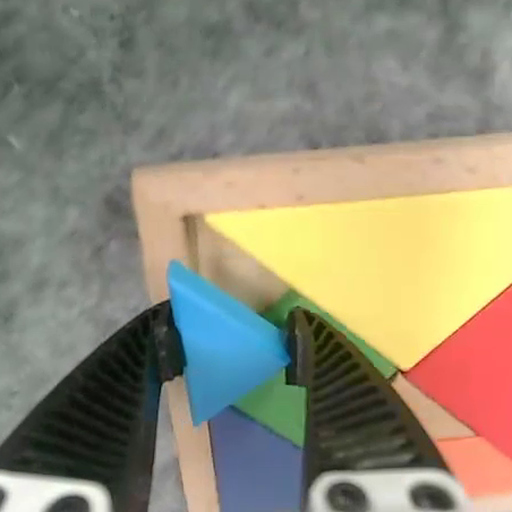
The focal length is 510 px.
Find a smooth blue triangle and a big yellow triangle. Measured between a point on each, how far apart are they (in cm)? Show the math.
Smooth blue triangle: at (236, 352), depth ≈ 11.6 cm
Big yellow triangle: at (402, 269), depth ≈ 12.1 cm
Offset across the image ≈ 4.4 cm
Depth offset = 12.1 - 11.6 = 0.5 cm
Total distance = √(offset across the image² + depth offset²) = √(4.4² + 0.5²) = 4.4 cm
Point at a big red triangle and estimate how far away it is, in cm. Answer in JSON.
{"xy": [505, 373], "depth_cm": 13.7}
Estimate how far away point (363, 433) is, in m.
0.09
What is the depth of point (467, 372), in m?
0.14
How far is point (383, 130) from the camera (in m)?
0.12
